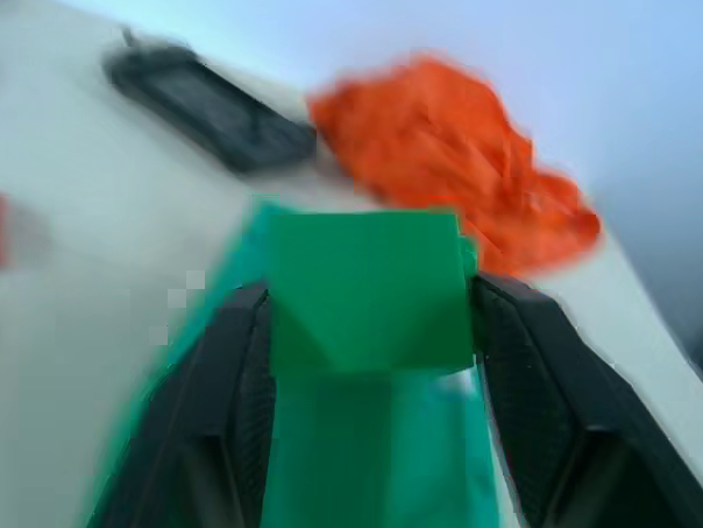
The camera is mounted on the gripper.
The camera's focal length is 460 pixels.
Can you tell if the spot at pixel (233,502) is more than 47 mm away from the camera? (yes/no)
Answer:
Yes
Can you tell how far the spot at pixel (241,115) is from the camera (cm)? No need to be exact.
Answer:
Estimated at 45 cm.
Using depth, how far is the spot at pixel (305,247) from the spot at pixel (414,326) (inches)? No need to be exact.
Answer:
I get 1 in.
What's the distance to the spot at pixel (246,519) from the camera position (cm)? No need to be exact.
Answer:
The depth is 7 cm.
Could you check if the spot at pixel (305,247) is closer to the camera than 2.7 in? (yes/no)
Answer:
No
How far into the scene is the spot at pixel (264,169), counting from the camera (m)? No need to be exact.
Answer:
Its depth is about 0.41 m.
